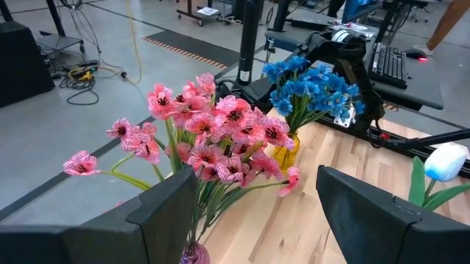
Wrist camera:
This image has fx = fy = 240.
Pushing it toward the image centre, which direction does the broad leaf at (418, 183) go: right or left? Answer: left
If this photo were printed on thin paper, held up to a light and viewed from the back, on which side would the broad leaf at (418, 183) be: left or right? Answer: left
